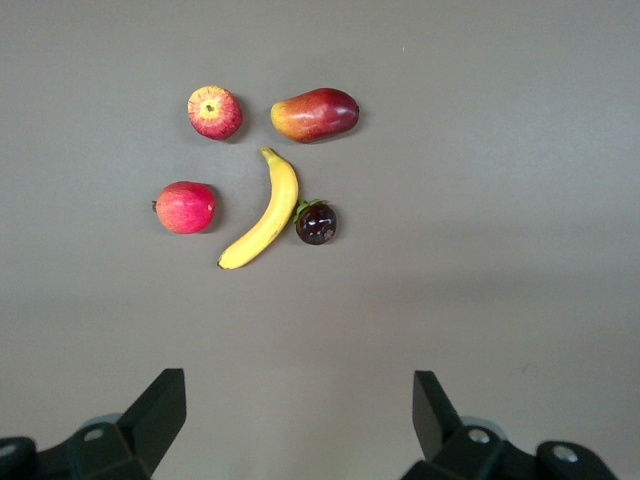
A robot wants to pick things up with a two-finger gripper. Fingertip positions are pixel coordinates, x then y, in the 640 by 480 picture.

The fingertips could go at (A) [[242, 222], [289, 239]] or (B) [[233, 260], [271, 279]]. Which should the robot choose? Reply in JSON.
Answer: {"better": "A", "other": "finger_hits_object"}

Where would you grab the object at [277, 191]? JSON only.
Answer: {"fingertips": [[259, 211], [290, 229]]}

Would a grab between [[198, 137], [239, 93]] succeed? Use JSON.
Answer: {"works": true}

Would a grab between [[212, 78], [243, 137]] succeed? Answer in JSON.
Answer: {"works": true}

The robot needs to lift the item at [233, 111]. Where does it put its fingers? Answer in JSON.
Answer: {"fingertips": [[203, 143], [233, 86]]}

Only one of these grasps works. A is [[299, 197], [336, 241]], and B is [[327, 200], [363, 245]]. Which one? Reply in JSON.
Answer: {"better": "A", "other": "slips"}

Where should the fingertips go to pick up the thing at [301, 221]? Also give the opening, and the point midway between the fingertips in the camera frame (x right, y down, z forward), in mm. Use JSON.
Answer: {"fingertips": [[314, 195], [318, 247]], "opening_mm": 77, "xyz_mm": [-10, -33, 571]}

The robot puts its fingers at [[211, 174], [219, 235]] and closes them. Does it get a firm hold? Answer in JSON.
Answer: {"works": false, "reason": "slips"}

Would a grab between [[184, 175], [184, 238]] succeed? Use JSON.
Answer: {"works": true}

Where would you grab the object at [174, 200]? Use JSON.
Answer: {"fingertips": [[181, 175], [193, 238]]}

